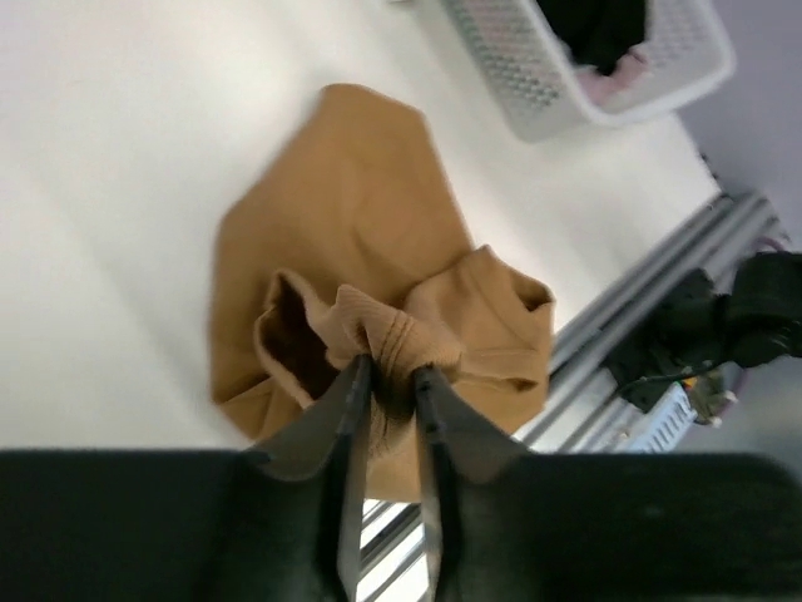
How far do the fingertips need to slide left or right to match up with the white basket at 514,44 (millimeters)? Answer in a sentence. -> The lateral offset of the white basket at 514,44 from the gripper fingertips is 100 millimeters right.
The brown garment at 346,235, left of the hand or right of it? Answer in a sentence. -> The brown garment at 346,235 is positioned to the gripper's left.
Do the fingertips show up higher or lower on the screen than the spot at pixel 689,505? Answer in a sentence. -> In the picture, the fingertips appear higher than the spot at pixel 689,505.
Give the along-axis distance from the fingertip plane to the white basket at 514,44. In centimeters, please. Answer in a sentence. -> Looking down the gripper's axis, the fingertips are behind the white basket at 514,44 by 38.0 centimeters.
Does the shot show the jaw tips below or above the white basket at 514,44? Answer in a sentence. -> In the shot, the jaw tips are below the white basket at 514,44.
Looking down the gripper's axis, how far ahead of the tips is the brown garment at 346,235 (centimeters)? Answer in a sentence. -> In the pointing direction, the distance still to close between the jaws and the brown garment at 346,235 is 19.5 centimeters.
